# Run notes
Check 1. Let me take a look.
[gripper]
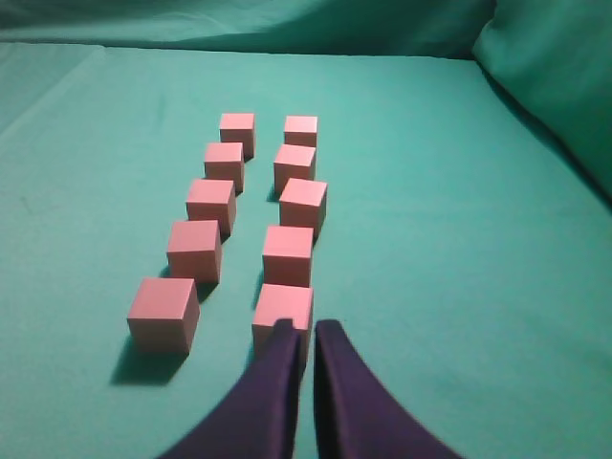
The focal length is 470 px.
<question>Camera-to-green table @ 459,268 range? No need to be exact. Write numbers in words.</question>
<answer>Thirty-two centimetres</answer>
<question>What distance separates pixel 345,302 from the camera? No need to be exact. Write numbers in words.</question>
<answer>Twenty-nine centimetres</answer>
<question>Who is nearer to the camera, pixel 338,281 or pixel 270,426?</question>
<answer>Pixel 270,426</answer>
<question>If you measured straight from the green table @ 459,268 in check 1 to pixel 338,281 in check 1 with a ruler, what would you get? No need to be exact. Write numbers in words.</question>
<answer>Nine centimetres</answer>
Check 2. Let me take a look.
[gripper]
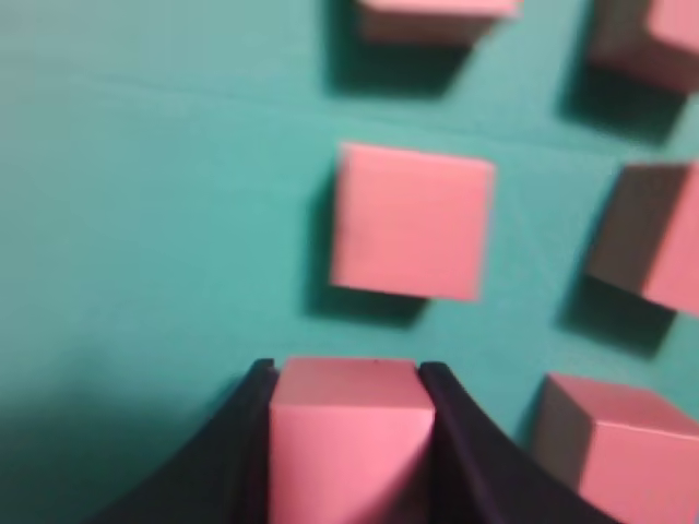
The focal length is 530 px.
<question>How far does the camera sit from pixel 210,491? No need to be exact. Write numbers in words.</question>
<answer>Seven centimetres</answer>
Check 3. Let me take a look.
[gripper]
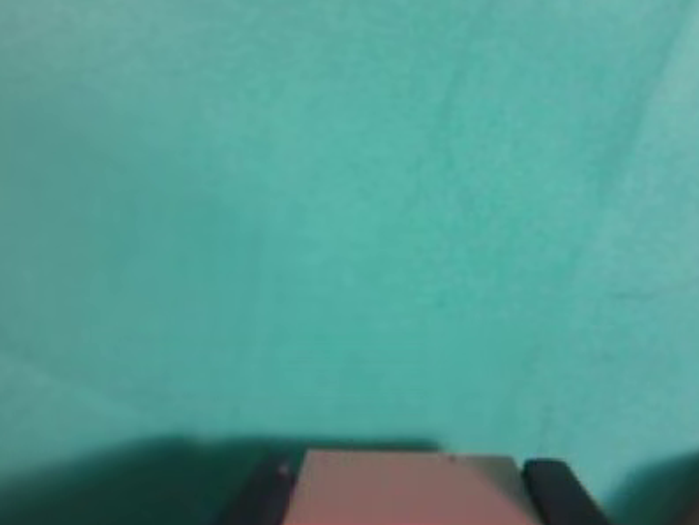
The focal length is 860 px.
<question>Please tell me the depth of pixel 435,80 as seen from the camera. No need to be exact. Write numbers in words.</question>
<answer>Fourteen centimetres</answer>
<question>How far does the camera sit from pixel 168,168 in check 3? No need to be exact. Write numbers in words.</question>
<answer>Fifteen centimetres</answer>
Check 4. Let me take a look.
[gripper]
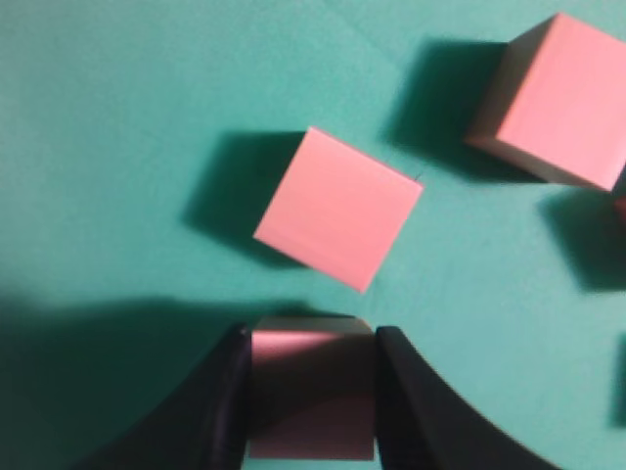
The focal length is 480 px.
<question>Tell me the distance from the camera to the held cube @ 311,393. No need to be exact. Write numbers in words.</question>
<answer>Eleven centimetres</answer>
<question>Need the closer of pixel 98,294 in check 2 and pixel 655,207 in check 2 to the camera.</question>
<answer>Pixel 655,207 in check 2</answer>
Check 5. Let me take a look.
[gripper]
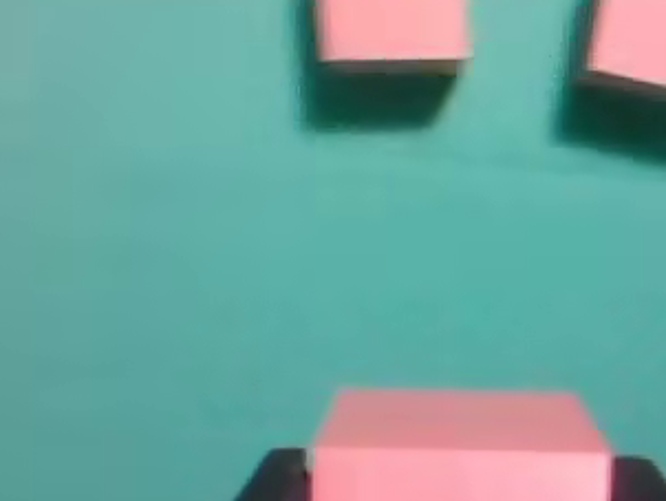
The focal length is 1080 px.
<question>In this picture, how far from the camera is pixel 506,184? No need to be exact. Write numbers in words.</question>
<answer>Twenty-five centimetres</answer>
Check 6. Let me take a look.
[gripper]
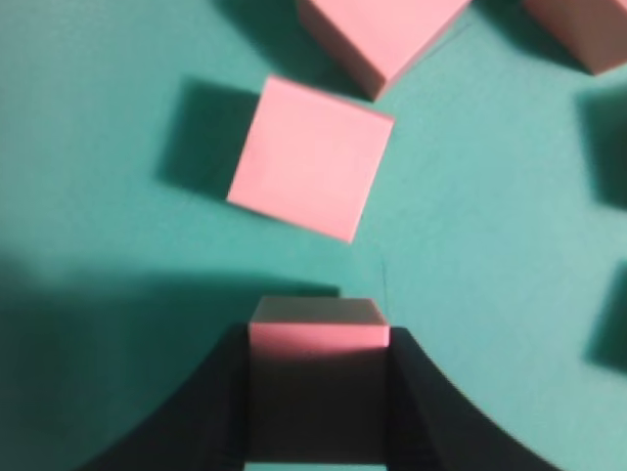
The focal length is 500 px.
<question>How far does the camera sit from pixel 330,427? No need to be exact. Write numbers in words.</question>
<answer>Eleven centimetres</answer>
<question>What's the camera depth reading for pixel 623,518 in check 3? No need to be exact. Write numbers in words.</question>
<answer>Fourteen centimetres</answer>
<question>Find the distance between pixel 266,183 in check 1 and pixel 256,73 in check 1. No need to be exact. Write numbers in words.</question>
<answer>Twenty-five centimetres</answer>
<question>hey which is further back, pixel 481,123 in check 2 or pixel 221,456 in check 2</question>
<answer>Pixel 481,123 in check 2</answer>
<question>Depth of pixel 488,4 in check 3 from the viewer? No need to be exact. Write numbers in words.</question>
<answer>Fourteen centimetres</answer>
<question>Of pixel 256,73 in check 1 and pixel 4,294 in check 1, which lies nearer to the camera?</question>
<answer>Pixel 4,294 in check 1</answer>
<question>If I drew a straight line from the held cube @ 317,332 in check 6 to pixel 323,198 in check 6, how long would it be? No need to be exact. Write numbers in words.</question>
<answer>Three centimetres</answer>
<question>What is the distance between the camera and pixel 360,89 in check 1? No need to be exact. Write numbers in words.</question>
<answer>Fifty-six centimetres</answer>
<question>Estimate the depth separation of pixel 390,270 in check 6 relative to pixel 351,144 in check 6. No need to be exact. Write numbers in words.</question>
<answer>Three centimetres</answer>
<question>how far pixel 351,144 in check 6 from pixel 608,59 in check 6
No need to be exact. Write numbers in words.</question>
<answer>Seven centimetres</answer>
